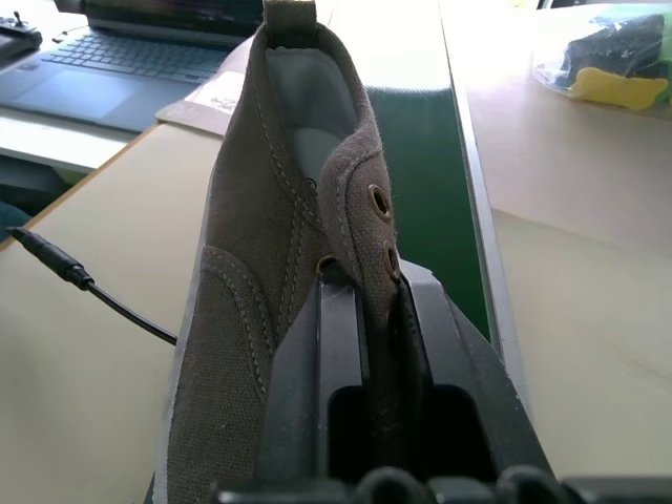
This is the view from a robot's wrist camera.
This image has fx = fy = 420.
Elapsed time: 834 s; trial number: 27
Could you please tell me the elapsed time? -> 834 s
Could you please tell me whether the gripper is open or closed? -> The gripper is closed on the fabric of the shoe's upper.
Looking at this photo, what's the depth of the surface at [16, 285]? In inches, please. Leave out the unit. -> 8.5
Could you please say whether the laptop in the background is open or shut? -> The laptop is open, with its keyboard showing.
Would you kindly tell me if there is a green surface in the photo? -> Yes, there is a dark green surface behind the shoe.
